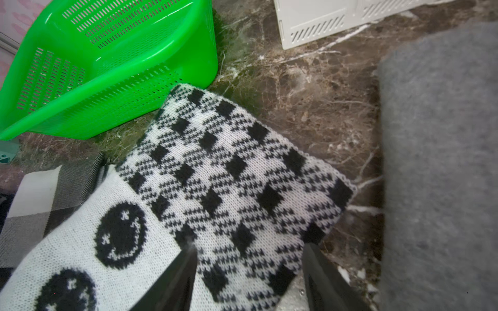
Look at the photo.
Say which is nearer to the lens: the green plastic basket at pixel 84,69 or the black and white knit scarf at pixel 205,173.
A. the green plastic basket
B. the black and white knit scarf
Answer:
B. the black and white knit scarf
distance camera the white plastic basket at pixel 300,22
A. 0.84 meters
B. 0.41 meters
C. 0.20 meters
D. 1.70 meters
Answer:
C. 0.20 meters
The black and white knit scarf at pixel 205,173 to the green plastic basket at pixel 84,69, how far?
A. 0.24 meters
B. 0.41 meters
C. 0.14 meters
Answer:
B. 0.41 meters
